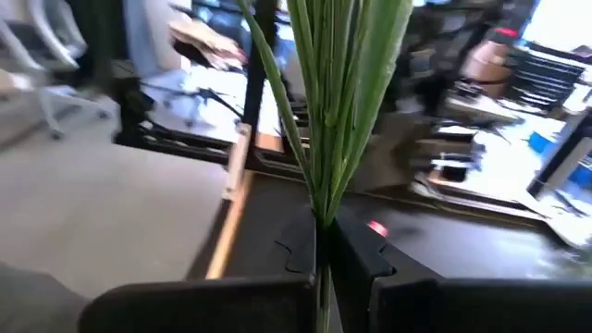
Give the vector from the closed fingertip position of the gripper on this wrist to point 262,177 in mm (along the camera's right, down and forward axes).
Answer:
(-94, 1, 536)

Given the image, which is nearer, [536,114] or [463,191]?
[463,191]

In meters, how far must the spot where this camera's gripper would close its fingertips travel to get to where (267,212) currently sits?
0.459

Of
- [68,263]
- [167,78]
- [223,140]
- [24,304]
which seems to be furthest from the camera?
[167,78]

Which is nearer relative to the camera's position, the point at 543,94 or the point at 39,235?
the point at 39,235

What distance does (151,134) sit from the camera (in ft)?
2.157

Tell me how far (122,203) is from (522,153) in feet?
12.389

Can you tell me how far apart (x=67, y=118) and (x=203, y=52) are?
1.162 m

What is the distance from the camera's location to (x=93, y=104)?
2387 millimetres

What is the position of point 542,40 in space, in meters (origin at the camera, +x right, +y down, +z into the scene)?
(1.656, -0.878, 2.049)

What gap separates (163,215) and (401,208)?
55.02 inches

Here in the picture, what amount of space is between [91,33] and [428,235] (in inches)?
117.56

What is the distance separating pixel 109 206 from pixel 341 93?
187.4cm

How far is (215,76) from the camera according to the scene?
3.009 meters

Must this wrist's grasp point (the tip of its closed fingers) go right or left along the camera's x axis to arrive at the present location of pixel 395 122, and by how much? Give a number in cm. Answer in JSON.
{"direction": "right", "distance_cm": 6.9}

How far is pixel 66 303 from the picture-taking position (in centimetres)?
44.5

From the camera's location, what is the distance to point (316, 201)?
4.06 inches

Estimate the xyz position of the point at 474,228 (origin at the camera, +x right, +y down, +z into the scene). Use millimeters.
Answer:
(377, 132, 649)

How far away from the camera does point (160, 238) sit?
1520 millimetres

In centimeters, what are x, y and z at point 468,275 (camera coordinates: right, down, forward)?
(29.7, 19.1, 53.1)

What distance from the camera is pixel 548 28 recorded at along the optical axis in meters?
2.048

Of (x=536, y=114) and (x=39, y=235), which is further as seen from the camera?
(x=536, y=114)

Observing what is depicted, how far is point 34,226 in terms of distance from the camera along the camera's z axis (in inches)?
56.53

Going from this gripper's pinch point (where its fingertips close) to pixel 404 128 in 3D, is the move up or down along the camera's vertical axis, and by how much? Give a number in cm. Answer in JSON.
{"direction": "up", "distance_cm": 5.2}

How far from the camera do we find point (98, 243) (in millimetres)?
1419

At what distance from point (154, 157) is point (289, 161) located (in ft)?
5.570

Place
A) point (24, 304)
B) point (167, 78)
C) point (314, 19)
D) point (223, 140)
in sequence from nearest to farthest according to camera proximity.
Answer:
point (314, 19) < point (24, 304) < point (223, 140) < point (167, 78)
